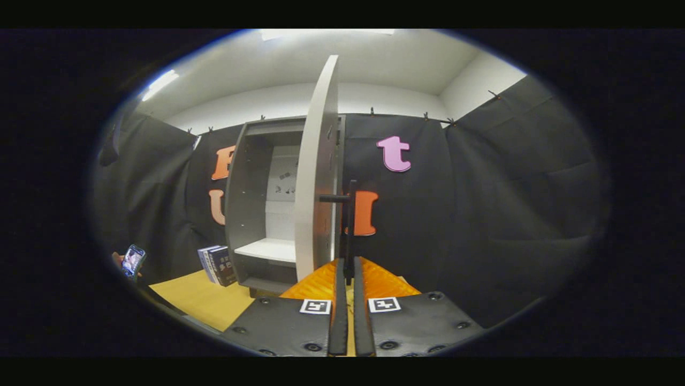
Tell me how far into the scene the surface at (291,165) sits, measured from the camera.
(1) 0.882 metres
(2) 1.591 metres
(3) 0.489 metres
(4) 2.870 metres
1
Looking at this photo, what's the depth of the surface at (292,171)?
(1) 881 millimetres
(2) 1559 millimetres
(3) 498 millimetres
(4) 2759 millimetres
1
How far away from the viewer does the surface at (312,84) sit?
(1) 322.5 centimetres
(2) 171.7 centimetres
2
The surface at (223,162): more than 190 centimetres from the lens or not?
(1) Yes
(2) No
2
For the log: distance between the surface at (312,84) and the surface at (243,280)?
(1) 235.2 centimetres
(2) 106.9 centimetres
1
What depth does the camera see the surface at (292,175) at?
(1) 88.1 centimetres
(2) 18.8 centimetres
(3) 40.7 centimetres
1
